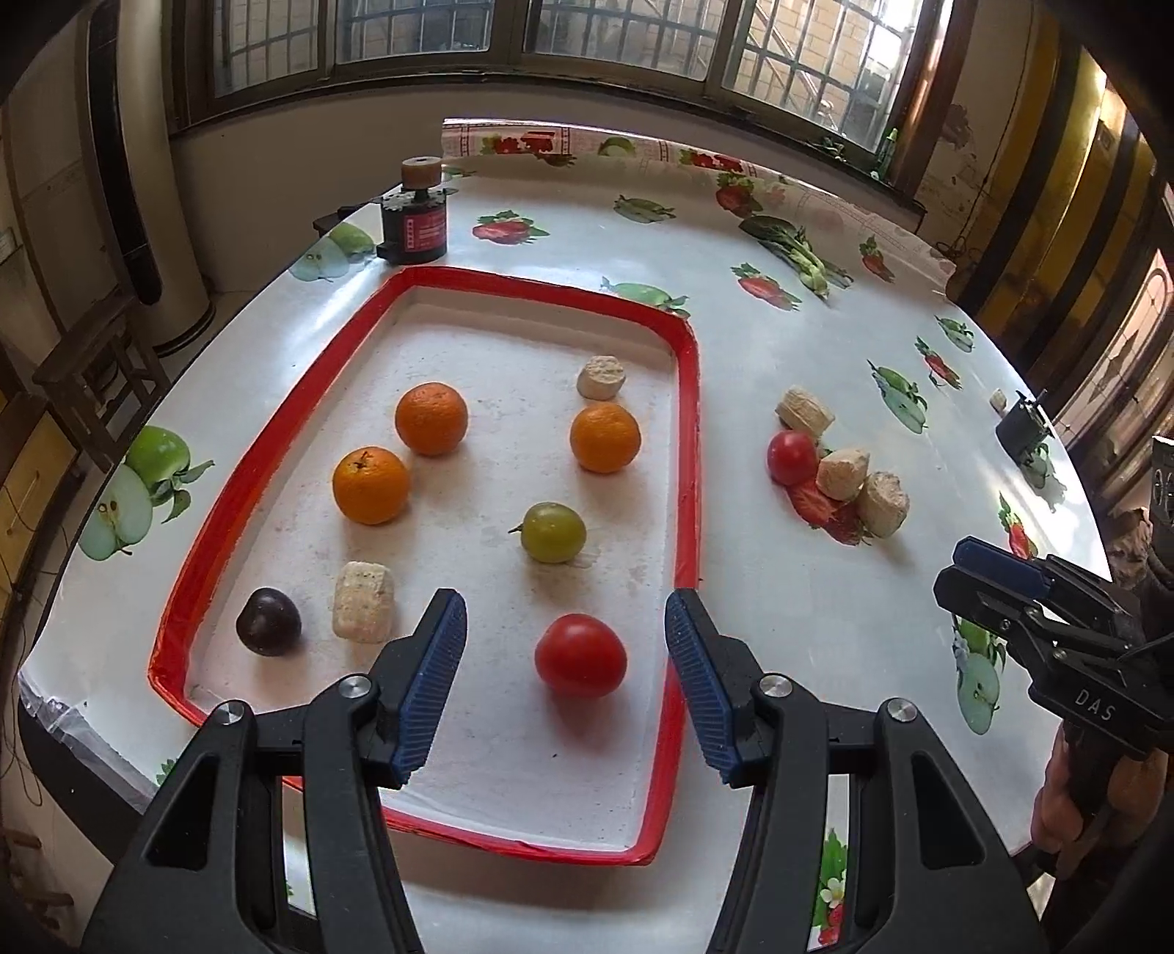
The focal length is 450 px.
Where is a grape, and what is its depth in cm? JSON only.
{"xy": [552, 528], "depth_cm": 18.3}
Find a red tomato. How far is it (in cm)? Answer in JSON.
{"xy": [580, 657], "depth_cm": 14.8}
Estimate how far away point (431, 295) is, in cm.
29.4
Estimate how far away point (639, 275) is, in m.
0.367
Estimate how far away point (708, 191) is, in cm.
52.1
